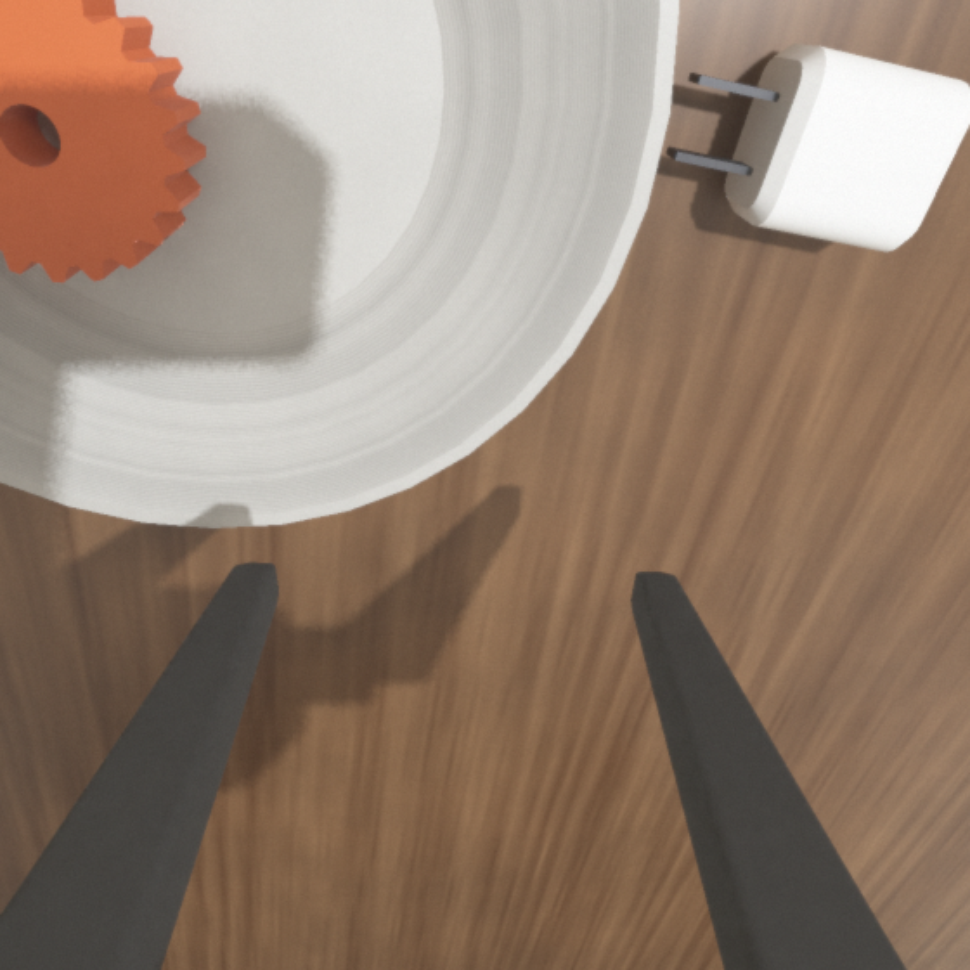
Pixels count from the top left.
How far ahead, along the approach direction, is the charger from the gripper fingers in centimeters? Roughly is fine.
Close to 4 centimeters.
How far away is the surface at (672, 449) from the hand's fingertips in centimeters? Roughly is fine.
Around 8 centimeters, I'd say.
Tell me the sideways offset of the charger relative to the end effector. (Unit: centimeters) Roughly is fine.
Roughly 7 centimeters right.
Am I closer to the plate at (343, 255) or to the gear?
Should be the plate.
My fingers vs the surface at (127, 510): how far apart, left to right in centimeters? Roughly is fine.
7 centimeters left, approximately.
